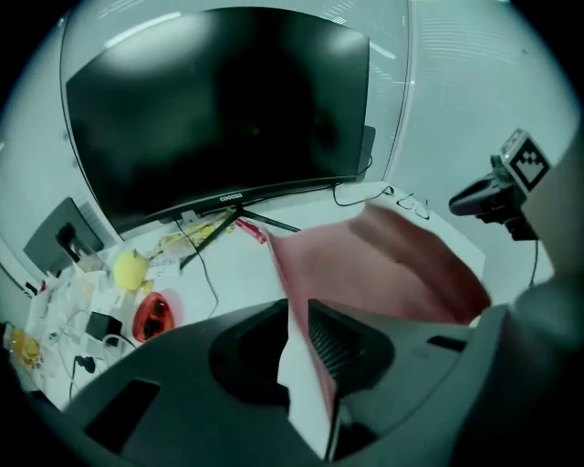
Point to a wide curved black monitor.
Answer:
(219, 109)

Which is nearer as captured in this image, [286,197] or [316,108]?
[316,108]

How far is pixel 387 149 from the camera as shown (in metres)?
0.543

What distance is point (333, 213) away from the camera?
42.3 centimetres

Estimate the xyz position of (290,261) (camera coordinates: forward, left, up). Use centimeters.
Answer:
(28.2, 0.6, -5.9)

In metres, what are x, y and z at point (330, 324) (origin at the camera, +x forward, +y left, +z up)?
(0.069, -0.021, -0.052)

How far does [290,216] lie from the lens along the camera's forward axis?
0.392 m

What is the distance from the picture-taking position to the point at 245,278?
0.258 metres

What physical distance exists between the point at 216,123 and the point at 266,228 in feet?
0.823

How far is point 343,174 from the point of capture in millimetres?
315

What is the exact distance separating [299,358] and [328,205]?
41.3 centimetres

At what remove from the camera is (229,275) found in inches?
10.22

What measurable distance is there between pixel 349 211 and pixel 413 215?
1.008 ft

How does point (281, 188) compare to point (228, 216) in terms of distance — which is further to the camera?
point (228, 216)

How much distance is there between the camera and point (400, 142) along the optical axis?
498 millimetres

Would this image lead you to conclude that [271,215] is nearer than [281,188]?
No

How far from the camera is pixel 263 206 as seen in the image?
1.347ft

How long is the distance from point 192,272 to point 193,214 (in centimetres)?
20.2
